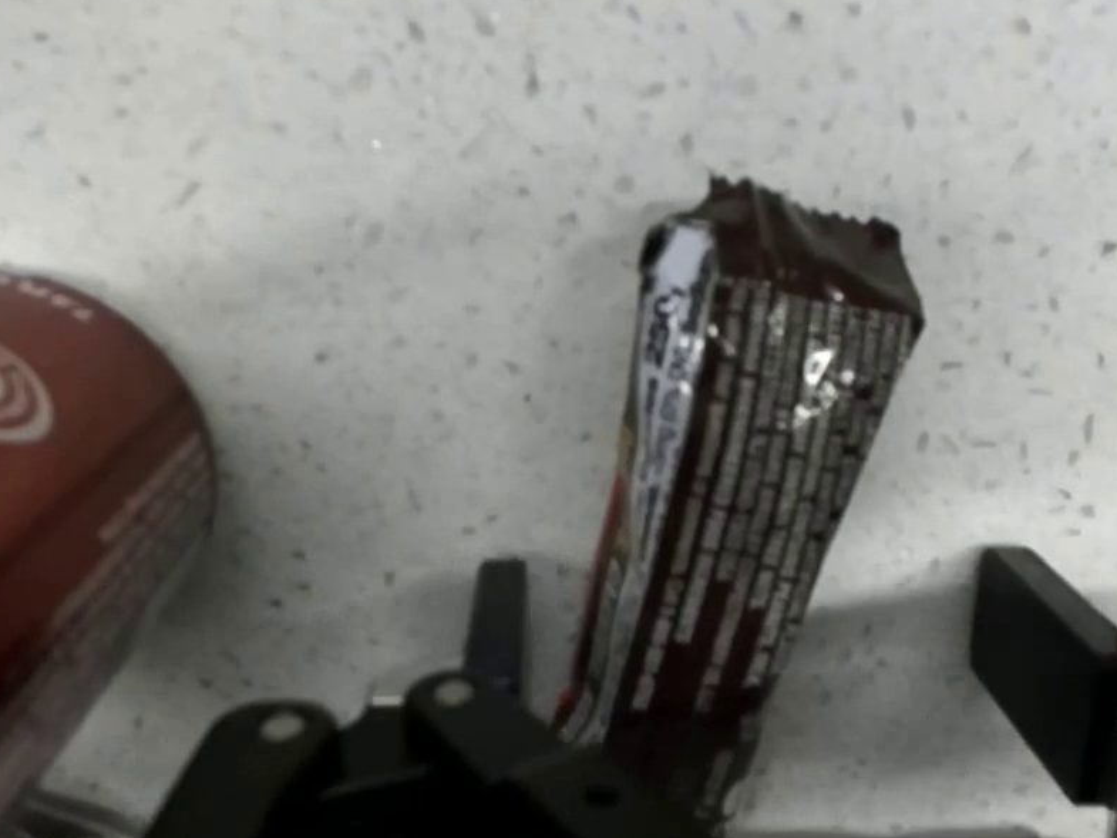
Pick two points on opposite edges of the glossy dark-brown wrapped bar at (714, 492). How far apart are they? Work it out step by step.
True size ≈ 3.0 cm
Opposite edges: (617, 455), (833, 539)
Apparent size = √((833 − 617)² + (539 − 455)²) = 232 px
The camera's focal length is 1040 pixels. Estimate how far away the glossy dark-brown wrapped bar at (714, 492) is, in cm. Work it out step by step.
Distance from the camera = focal length × true size / apparent size = 1040 × 3.0 / 232 = 13.4 cm
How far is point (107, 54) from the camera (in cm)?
13.5
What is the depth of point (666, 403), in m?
0.129
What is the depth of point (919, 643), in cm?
16.9
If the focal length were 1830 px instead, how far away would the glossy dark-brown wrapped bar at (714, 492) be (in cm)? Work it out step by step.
Distance from the camera = focal length × true size / apparent size = 1830 × 3.0 / 232 = 23.7 cm
